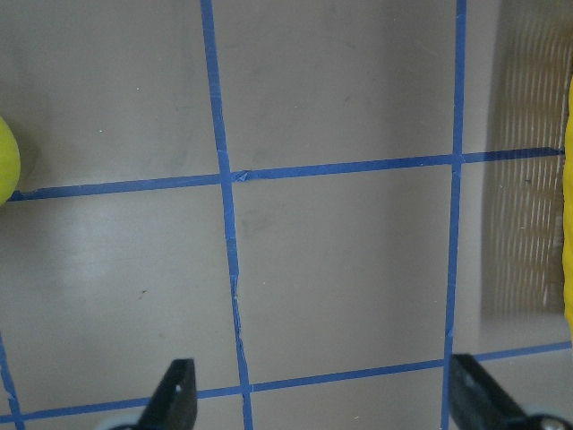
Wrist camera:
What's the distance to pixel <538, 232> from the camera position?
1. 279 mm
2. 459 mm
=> 2.
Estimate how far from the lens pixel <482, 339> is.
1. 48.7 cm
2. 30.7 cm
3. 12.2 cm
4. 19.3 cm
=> 1.
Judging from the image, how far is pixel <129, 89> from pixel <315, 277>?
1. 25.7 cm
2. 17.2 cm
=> 1.
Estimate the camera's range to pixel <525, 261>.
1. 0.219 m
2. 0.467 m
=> 2.
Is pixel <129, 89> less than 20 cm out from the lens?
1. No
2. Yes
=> 1.
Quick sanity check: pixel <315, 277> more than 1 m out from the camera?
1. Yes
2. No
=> 2.
